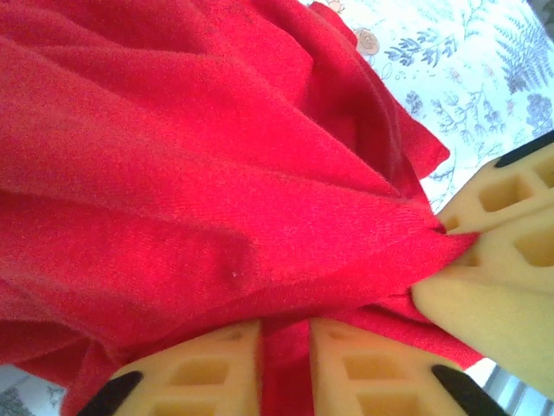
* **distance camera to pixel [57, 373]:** 125mm
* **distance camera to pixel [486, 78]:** 342mm
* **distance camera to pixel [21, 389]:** 138mm
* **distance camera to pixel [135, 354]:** 86mm
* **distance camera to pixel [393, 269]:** 78mm
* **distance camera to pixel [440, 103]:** 299mm
